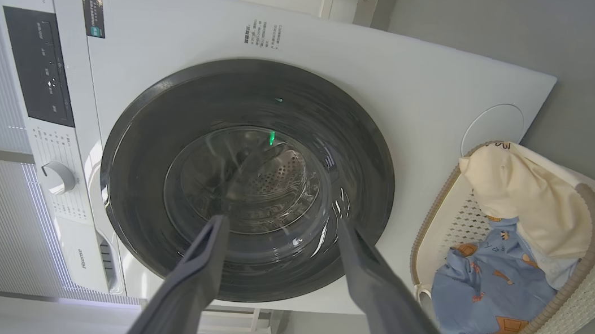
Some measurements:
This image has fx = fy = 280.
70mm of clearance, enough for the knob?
Yes.
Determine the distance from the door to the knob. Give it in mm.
185mm.
